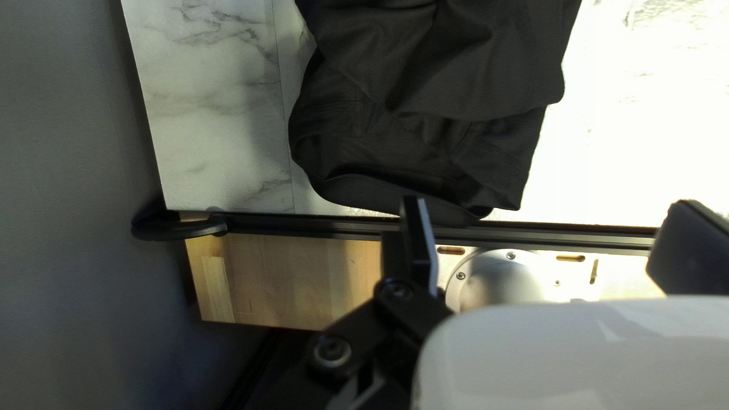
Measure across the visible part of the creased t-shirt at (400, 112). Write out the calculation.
Actual size ≈ 21.4 cm
Endpoints: (292, 112), (543, 112)
Size in pixels = 543 − 292 = 251 px
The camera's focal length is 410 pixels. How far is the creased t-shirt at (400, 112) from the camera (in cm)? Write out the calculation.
Distance = focal length × actual size / size in pixels = 410 × 21.4 / 251 = 35.0 cm
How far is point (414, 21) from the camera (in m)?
0.330
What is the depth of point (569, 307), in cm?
7.7
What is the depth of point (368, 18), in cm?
32.6
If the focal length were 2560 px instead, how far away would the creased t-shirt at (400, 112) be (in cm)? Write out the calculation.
Distance = focal length × actual size / size in pixels = 2560 × 21.4 / 251 = 218.3 cm
